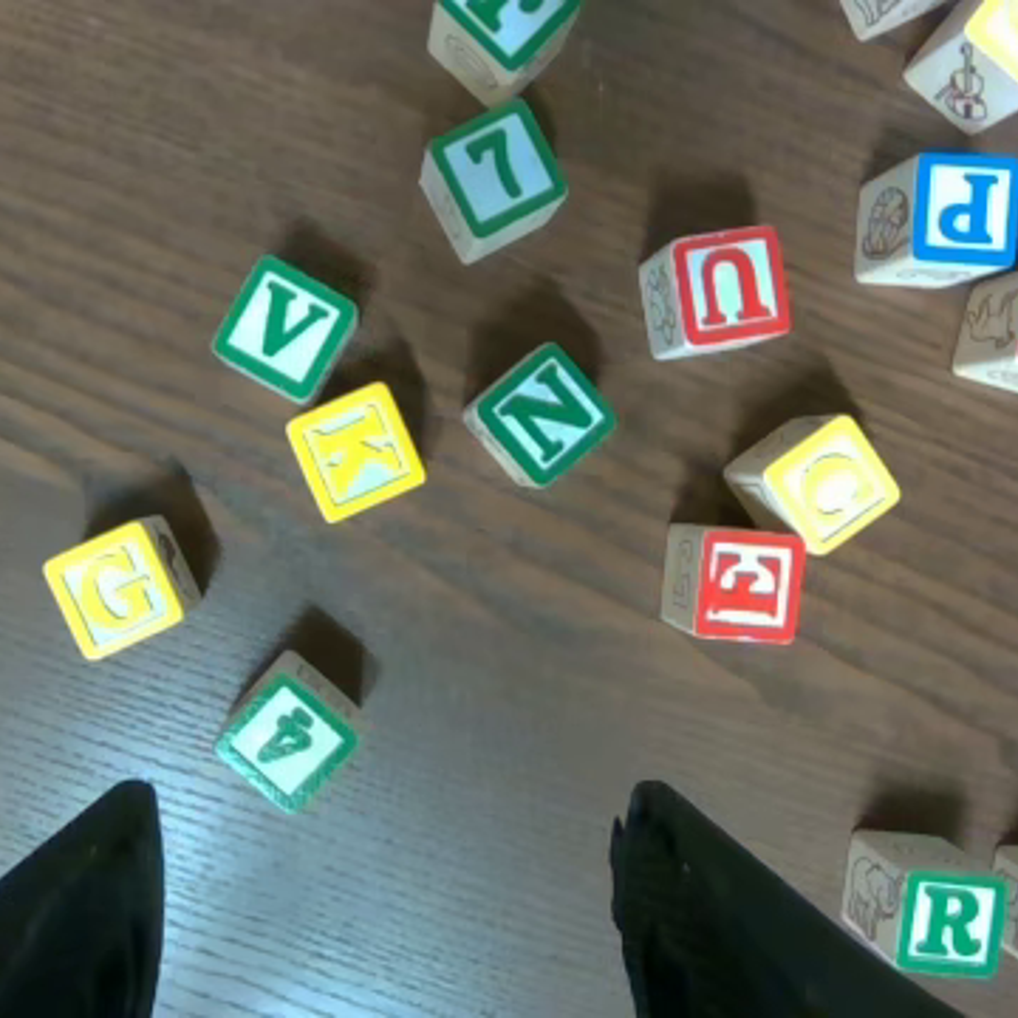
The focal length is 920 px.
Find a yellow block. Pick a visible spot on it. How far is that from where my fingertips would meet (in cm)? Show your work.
Where the fingertips would meet: at (373, 835), depth ≈ 9.5 cm
Yellow block: at (349, 436), depth ≈ 24.9 cm
Forward = object depth − fingertip depth = 24.9 − 9.5 = 15.4 cm
Right of the fingertips ≈ -0.8 cm
Down from the fingertips ≈ -5.4 cm
Distance = √(forward² + right² + down²) = √(15.4² + (-0.8)² + (-5.4)²) = 16.3 cm
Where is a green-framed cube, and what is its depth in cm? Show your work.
Pixel: (292, 323)
Opposite edges: (235, 301), (336, 358)
Span in the image = √((336 − 235)² + (358 − 301)²) = 116 px
Physical span ≈ 3.1 cm
Depth = focal length × physical span / span in the image = 920 × 3.1 / 116 = 24.6 cm
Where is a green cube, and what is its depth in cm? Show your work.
Pixel: (292, 739)
Opposite edges: (246, 693), (332, 771)
Span in the image = √((332 − 246)² + (771 − 693)²) = 116 px
Physical span ≈ 3.2 cm
Depth = focal length × physical span / span in the image = 920 × 3.2 / 116 = 25.4 cm
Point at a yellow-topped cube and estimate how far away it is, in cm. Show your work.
Pixel: (812, 482)
Opposite edges: (759, 522), (870, 444)
Span in the image = √((870 − 759)² + (522 − 444)²) = 136 px
Physical span ≈ 3.6 cm
Depth = focal length × physical span / span in the image = 920 × 3.6 / 136 = 24.4 cm
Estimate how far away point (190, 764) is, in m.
0.282
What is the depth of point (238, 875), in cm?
28.4
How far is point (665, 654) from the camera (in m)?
0.285
